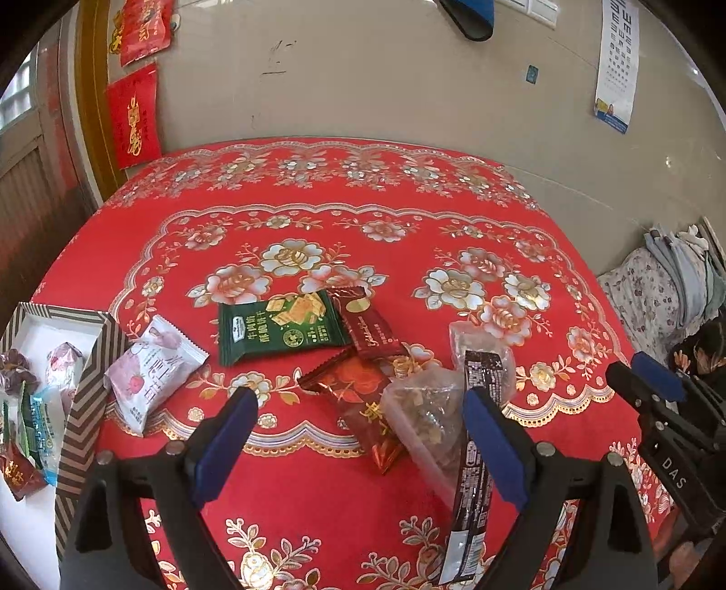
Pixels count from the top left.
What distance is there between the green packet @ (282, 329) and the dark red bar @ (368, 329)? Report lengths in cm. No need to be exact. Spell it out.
Six centimetres

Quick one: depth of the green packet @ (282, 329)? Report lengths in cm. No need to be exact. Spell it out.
Nineteen centimetres

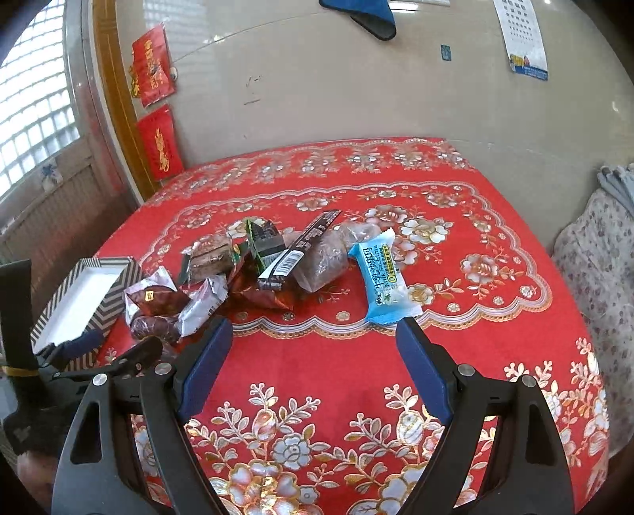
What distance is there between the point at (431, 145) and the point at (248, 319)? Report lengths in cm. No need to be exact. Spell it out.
Fifty-eight centimetres

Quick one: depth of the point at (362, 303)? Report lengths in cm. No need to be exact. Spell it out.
Twenty-two centimetres

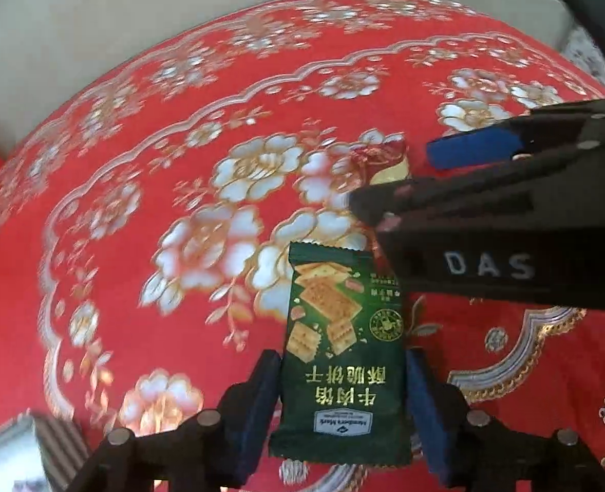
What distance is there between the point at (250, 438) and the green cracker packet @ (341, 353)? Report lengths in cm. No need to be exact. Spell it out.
Five centimetres

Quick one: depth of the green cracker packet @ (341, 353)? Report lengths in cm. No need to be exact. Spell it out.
Eleven centimetres

